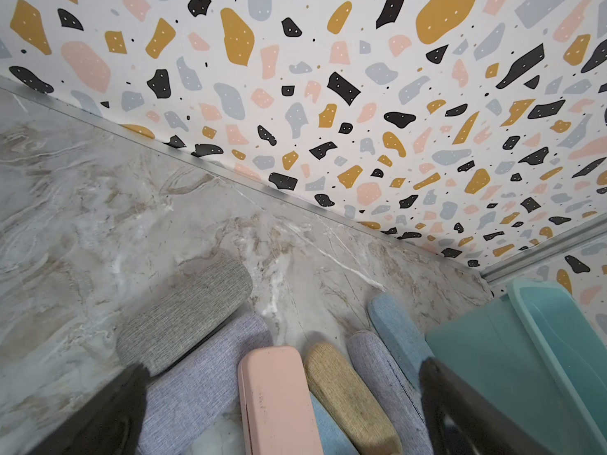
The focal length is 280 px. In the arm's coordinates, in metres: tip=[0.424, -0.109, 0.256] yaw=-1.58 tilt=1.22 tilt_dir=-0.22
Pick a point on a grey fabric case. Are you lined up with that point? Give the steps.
Grey fabric case: at (186, 307)
Where the gripper would land if lowered vertically: (163, 431)
Gap right in the picture ≈ -0.003 m
Gap up in the picture ≈ 0.100 m
Picture right, in the arm's axes = (cos(yaw), sin(yaw)) = (cos(-1.58), sin(-1.58)) = (-0.009, -1.000)
Picture up, in the arm's axes = (-sin(yaw), cos(yaw)) = (1.000, -0.009)
Move = gap right × picture right + gap up × picture up = -0.003 × (-0.009, -1.000) + 0.100 × (1.000, -0.009) = (0.100, 0.002) m
Target = tip + move = (0.424, -0.109) + (0.100, 0.002) = (0.524, -0.107) m
Distance to move = √(0.100² + 0.002²) = 0.100 m
Lined up (within 0.02 m)? 0.100 ≥ 0.02, so no
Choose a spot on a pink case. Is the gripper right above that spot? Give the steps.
Pink case: at (275, 396)
Where the gripper would land if lowered vertically: (163, 431)
Gap right in the picture ≈ 0.094 m
Gap up in the picture ≈ 0.027 m
Picture right, in the arm's axes = (cos(yaw), sin(yaw)) = (cos(-1.58), sin(-1.58)) = (-0.009, -1.000)
Picture up, in the arm's axes = (-sin(yaw), cos(yaw)) = (1.000, -0.009)
Move = gap right × picture right + gap up × picture up = 0.094 × (-0.009, -1.000) + 0.027 × (1.000, -0.009) = (0.026, -0.094) m
Target = tip + move = (0.424, -0.109) + (0.026, -0.094) = (0.450, -0.203) m
Distance to move = √(0.026² + (-0.094)²) = 0.098 m
Lined up (within 0.02 m)? 0.098 ≥ 0.02, so no
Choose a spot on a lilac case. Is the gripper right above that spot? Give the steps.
Lilac case: at (207, 371)
Where the gripper would land if lowered vertically: (163, 431)
Gap right in the picture ≈ 0.030 m
Gap up in the picture ≈ 0.046 m
Picture right, in the arm's axes = (cos(yaw), sin(yaw)) = (cos(-1.58), sin(-1.58)) = (-0.009, -1.000)
Picture up, in the arm's axes = (-sin(yaw), cos(yaw)) = (1.000, -0.009)
Move = gap right × picture right + gap up × picture up = 0.030 × (-0.009, -1.000) + 0.046 × (1.000, -0.009) = (0.046, -0.030) m
Target = tip + move = (0.424, -0.109) + (0.046, -0.030) = (0.470, -0.139) m
Distance to move = √(0.046² + (-0.030)²) = 0.055 m
Lined up (within 0.02 m)? 0.055 ≥ 0.02, so no
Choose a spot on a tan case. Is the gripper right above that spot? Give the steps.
Tan case: at (349, 396)
Where the gripper would land if lowered vertically: (163, 431)
Gap right in the picture ≈ 0.207 m
Gap up in the picture ≈ 0.038 m
Picture right, in the arm's axes = (cos(yaw), sin(yaw)) = (cos(-1.58), sin(-1.58)) = (-0.009, -1.000)
Picture up, in the arm's axes = (-sin(yaw), cos(yaw)) = (1.000, -0.009)
Move = gap right × picture right + gap up × picture up = 0.207 × (-0.009, -1.000) + 0.038 × (1.000, -0.009) = (0.036, -0.207) m
Target = tip + move = (0.424, -0.109) + (0.036, -0.207) = (0.460, -0.316) m
Distance to move = √(0.036² + (-0.207)²) = 0.210 m
Lined up (within 0.02 m)? 0.210 ≥ 0.02, so no
